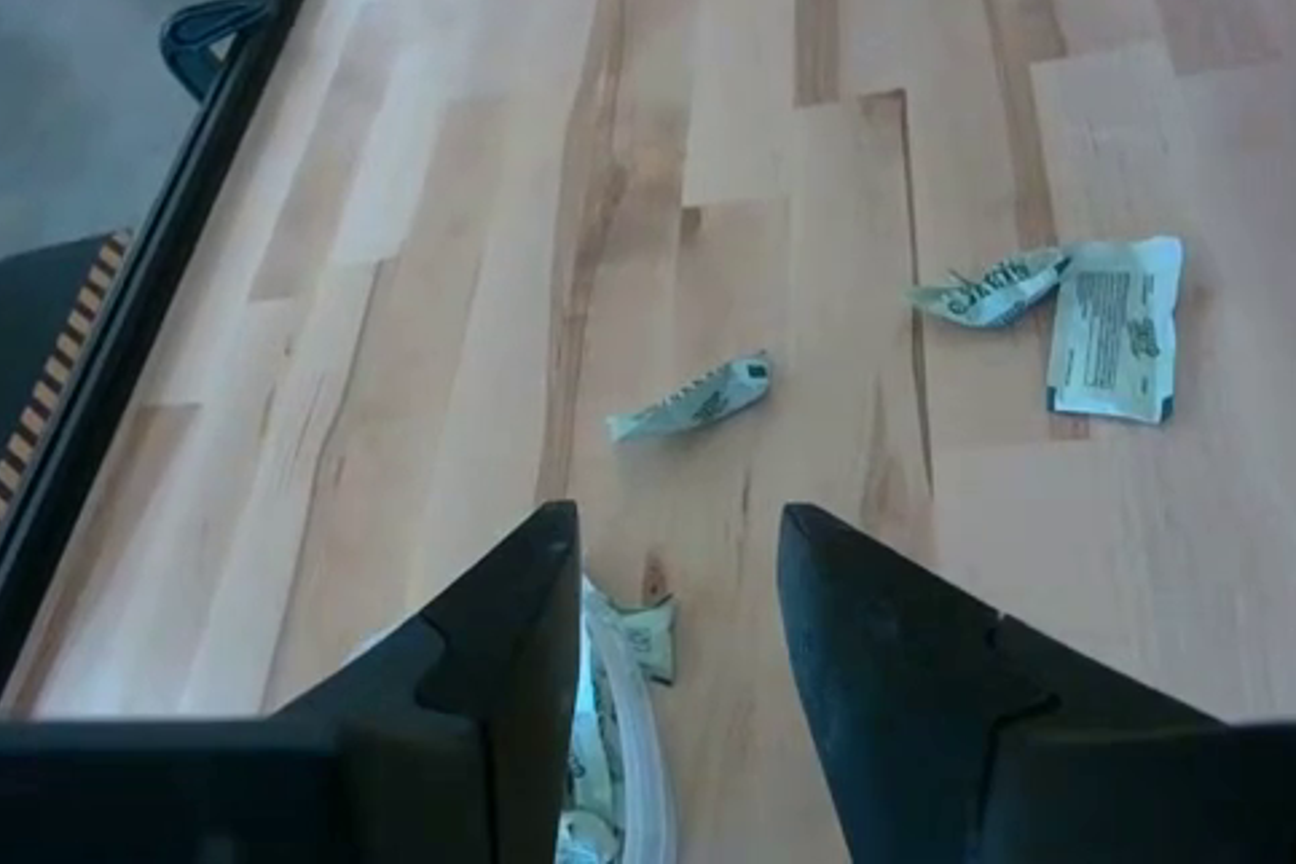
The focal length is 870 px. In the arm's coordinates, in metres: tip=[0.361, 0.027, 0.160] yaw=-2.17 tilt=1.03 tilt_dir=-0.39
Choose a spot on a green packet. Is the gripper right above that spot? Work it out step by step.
Green packet: at (1112, 350)
Going straight down, the gripper lands at: (840, 796)
Gap right in the image ≈ 0.098 m
Gap up in the image ≈ 0.109 m
Image right, in the arm's axes = (cos(yaw), sin(yaw)) = (cos(-2.17), sin(-2.17)) = (-0.564, -0.826)
Image up, in the arm's axes = (-sin(yaw), cos(yaw)) = (0.826, -0.564)
Move = gap right · image right + gap up · image up = 0.098 · (-0.564, -0.826) + 0.109 · (0.826, -0.564) = (0.035, -0.142) m
Target = tip + move = (0.361, 0.027) + (0.035, -0.142) = (0.396, -0.115) m
Distance to move = √(0.035² + (-0.142)²) = 0.146 m
Lined up (within 0.02 m)? 0.146 ≥ 0.02, so no
